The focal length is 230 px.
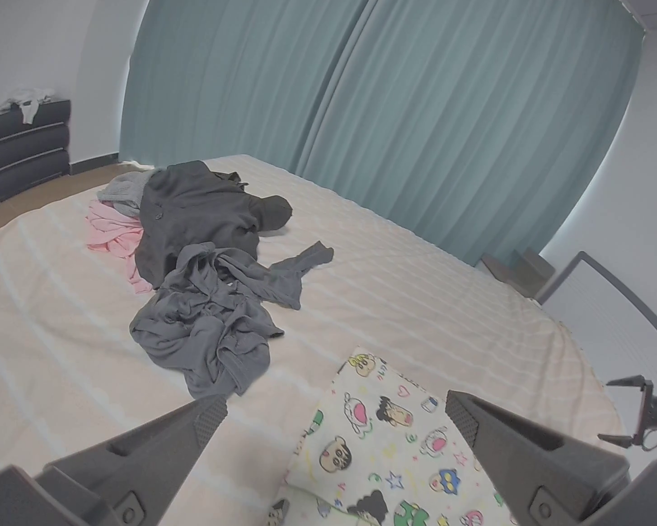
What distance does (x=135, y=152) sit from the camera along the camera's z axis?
5.046 feet

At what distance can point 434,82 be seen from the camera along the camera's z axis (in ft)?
3.324

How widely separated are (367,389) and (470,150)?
139.8cm

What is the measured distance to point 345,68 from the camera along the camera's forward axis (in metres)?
1.051

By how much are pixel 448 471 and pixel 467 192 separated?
1.423 metres

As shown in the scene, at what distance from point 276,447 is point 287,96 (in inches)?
60.95

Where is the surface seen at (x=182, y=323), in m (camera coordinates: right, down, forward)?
(-0.182, 0.072, 0.256)

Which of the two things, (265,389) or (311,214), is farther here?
(311,214)

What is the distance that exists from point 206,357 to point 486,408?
26.7 cm

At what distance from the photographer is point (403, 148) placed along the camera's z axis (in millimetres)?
1230

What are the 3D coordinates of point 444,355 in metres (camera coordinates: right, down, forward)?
(0.258, 0.203, 0.457)

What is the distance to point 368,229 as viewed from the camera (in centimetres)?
90.2

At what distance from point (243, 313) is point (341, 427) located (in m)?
0.205

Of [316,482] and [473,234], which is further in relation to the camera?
[473,234]

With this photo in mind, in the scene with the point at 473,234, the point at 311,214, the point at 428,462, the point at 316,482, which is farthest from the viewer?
the point at 473,234

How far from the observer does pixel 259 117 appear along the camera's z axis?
4.242ft

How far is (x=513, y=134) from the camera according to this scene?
1024mm

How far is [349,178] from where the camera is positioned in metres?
1.375

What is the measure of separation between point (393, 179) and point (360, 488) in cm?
140.5

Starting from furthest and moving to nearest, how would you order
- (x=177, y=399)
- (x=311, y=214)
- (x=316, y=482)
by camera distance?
(x=311, y=214)
(x=177, y=399)
(x=316, y=482)

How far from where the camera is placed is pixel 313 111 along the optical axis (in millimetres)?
1210

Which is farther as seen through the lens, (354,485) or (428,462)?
(428,462)

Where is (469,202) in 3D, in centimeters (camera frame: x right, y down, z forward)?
(86.2, -38.5, 127.8)
